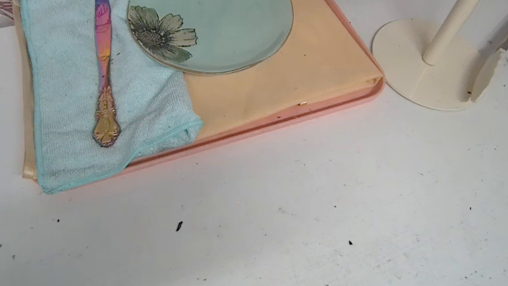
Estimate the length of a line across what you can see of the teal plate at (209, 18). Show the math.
Physical span ≈ 19.6 cm
Edge pixels: (127, 15), (292, 15)
Span in pixels = 292 - 127 = 165 px
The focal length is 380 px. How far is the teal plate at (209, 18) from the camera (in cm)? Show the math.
Depth = focal length × physical span / span in pixels = 380 × 19.6 / 165 = 45.1 cm
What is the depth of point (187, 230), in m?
0.331
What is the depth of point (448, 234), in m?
0.345
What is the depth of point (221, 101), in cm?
39.8
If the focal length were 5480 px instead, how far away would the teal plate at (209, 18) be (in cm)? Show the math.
Depth = focal length × physical span / span in pixels = 5480 × 19.6 / 165 = 651.0 cm
